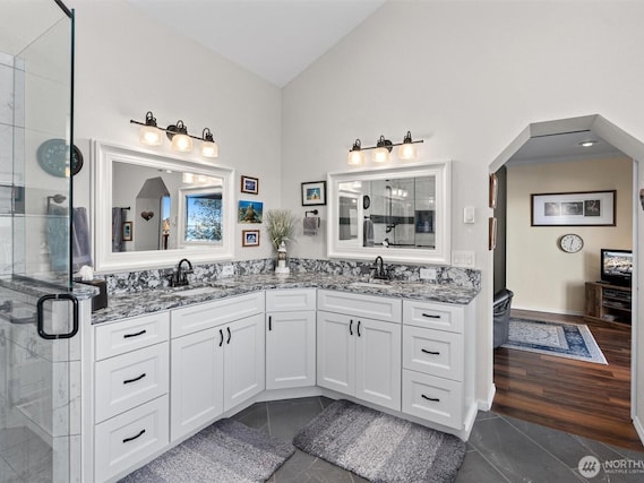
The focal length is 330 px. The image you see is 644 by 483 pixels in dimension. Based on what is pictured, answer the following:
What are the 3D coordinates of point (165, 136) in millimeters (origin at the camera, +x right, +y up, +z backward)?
(-1171, 789, -2502)

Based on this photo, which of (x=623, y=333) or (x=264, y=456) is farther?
(x=623, y=333)

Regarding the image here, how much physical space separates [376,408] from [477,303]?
1082 mm

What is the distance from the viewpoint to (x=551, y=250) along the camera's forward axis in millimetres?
5374

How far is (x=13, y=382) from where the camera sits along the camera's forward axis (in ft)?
4.85

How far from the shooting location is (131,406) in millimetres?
1763

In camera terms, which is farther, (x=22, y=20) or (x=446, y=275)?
(x=446, y=275)

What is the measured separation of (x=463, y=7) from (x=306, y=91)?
151 cm

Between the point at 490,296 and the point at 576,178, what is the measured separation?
4033mm

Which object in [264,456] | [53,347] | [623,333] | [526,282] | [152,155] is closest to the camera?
[53,347]

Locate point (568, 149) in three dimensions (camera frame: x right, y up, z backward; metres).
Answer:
(3.47, 1.29, -4.72)

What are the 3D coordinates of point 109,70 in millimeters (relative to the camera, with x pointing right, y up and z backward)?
(-1379, 1107, -2161)

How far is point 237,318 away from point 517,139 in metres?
2.38

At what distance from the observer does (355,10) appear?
115 inches

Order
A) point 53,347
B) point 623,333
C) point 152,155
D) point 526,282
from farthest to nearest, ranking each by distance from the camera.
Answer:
point 526,282 > point 623,333 > point 152,155 > point 53,347

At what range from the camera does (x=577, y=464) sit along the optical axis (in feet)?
6.30

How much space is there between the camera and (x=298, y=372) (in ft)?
8.69

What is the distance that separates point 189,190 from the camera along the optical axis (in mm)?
2688

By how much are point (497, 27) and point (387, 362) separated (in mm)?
2549

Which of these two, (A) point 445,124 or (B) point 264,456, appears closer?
(B) point 264,456

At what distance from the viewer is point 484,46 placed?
2494mm

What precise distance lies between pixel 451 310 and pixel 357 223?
1.27 meters

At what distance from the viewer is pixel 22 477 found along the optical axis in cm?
147
